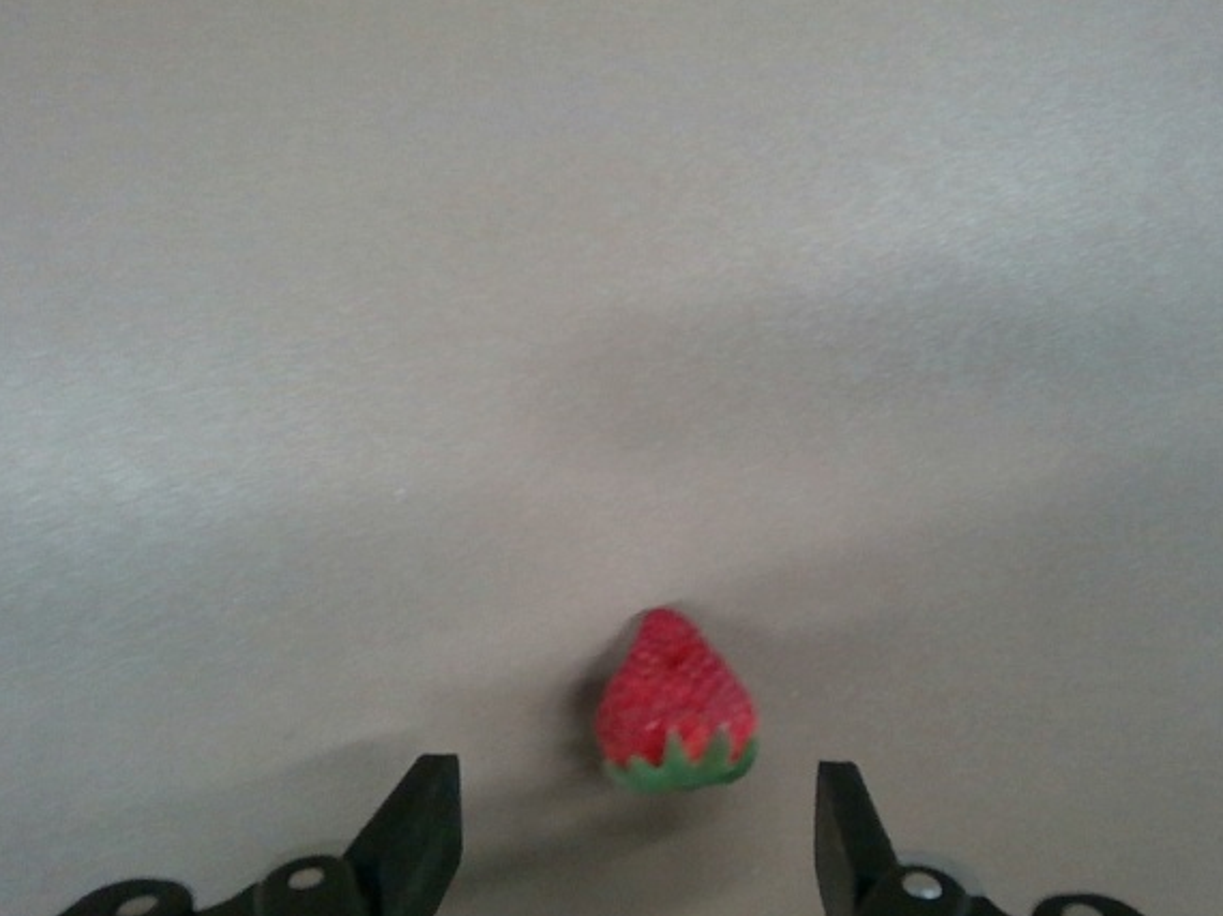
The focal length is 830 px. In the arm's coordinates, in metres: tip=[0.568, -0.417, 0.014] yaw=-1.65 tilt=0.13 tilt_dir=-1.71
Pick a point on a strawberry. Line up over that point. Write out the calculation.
Strawberry: at (674, 715)
Where the gripper would land: (631, 787)
Gap right in the image ≈ 0.007 m
Gap up in the image ≈ 0.025 m
Image right, in the arm's axes = (cos(yaw), sin(yaw)) = (cos(-1.65), sin(-1.65)) = (-0.079, -0.997)
Image up, in the arm's axes = (-sin(yaw), cos(yaw)) = (0.997, -0.079)
Move = gap right · image right + gap up · image up = 0.007 · (-0.079, -0.997) + 0.025 · (0.997, -0.079) = (0.024, -0.009) m
Goal = tip + move = (0.568, -0.417) + (0.024, -0.009) = (0.592, -0.426) m
Distance to move = √(0.024² + (-0.009)²) = 0.026 m
Lined up already (within 0.02 m)? 0.026 ≥ 0.02, so no
